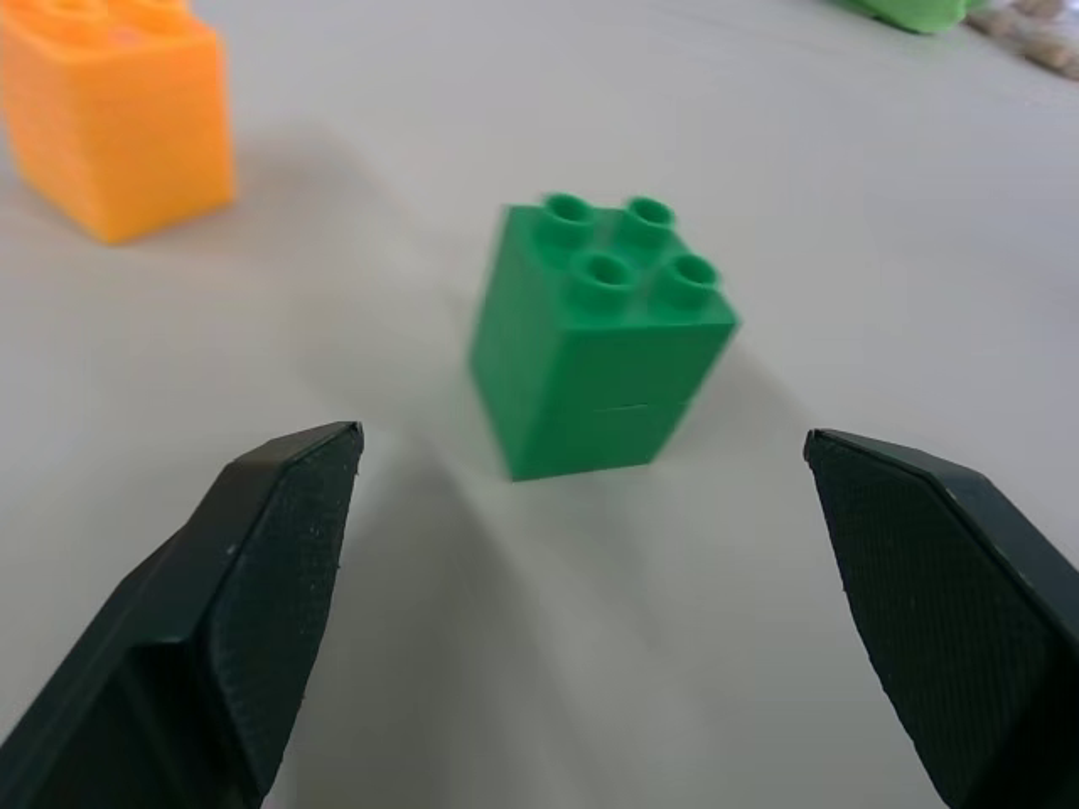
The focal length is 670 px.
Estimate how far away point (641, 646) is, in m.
0.108
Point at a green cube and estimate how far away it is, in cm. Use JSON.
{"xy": [597, 359], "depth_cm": 11.0}
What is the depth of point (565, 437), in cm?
12.4
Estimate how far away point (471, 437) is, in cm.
13.1
